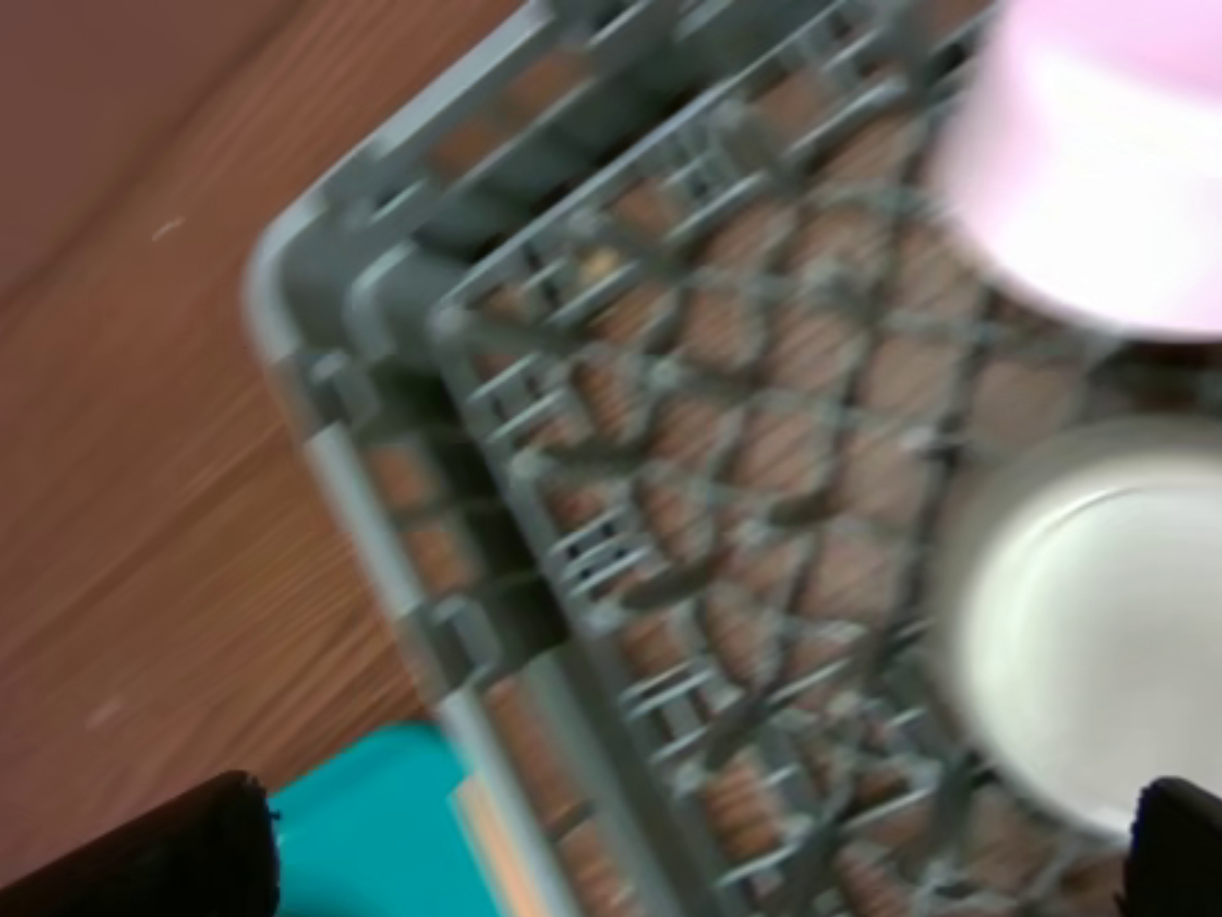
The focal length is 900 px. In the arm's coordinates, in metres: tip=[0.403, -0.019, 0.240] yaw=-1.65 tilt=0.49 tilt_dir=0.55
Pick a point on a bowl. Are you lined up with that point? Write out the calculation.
Bowl: at (1179, 624)
Going straight down, the gripper lands at: (901, 573)
Error right in the image ≈ 0.073 m
Error up in the image ≈ 0.001 m
Image right, in the arm's axes = (cos(yaw), sin(yaw)) = (cos(-1.65), sin(-1.65)) = (-0.079, -0.997)
Image up, in the arm's axes = (-sin(yaw), cos(yaw)) = (0.997, -0.079)
Move = error right × image right + error up × image up = 0.073 × (-0.079, -0.997) + 0.001 × (0.997, -0.079) = (-0.005, -0.073) m
New position = tip + move = (0.403, -0.019) + (-0.005, -0.073) = (0.398, -0.092) m
Length of the move = √((-0.005)² + (-0.073)²) = 0.073 m
Lined up (within 0.02 m)? 0.073 ≥ 0.02, so no
